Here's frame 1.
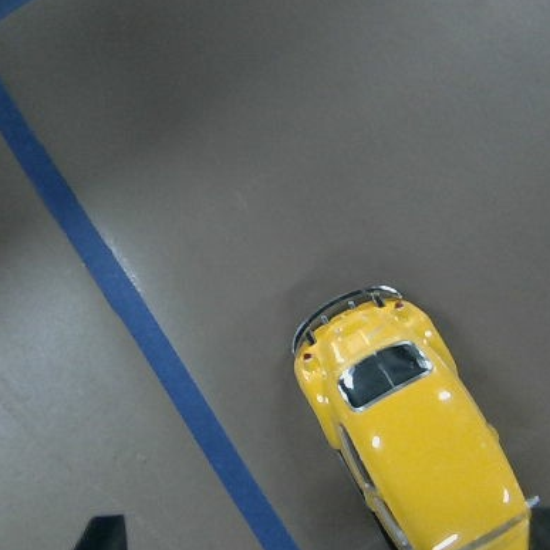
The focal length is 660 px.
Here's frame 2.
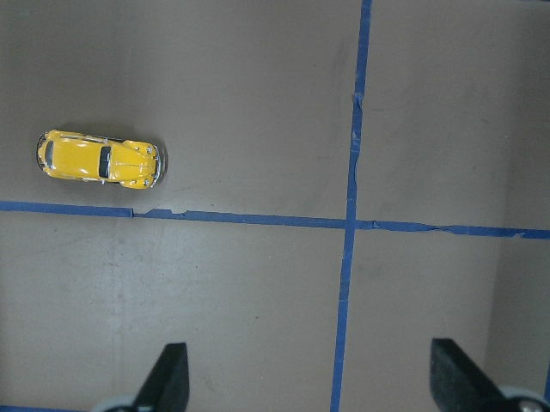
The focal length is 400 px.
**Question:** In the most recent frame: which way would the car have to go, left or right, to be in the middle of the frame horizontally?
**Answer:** right

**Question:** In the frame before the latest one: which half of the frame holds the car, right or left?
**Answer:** right

